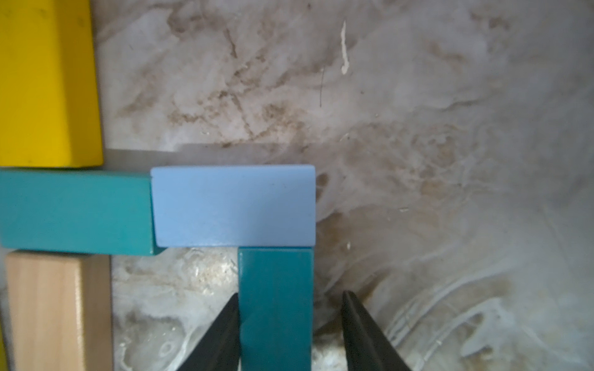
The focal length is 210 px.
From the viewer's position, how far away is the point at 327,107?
0.286 ft

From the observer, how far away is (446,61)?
8.5 centimetres

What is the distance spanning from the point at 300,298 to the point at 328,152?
2.19 inches

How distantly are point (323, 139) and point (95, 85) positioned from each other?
0.09 metres

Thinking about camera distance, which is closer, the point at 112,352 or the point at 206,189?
the point at 206,189

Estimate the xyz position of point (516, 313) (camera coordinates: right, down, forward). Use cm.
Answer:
(10.1, 5.5, 9.8)

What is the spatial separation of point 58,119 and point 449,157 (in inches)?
5.89

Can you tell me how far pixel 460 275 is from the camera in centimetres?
9.6

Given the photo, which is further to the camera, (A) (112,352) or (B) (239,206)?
(A) (112,352)

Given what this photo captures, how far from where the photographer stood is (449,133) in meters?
0.09

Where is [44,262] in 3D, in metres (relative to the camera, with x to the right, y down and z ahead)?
(-0.098, 0.028, 0.080)

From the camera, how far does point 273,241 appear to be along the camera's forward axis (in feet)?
0.26

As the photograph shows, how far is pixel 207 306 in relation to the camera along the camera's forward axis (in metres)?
0.10

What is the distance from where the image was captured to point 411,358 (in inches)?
3.98

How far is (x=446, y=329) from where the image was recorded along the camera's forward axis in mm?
99

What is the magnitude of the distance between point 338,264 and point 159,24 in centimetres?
11.9

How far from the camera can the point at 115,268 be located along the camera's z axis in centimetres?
9.5

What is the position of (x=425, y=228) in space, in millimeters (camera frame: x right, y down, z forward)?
(56, 17, 93)

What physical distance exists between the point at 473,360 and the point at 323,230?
9.3 centimetres

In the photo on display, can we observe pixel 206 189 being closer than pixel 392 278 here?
Yes

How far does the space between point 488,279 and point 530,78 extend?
81 millimetres
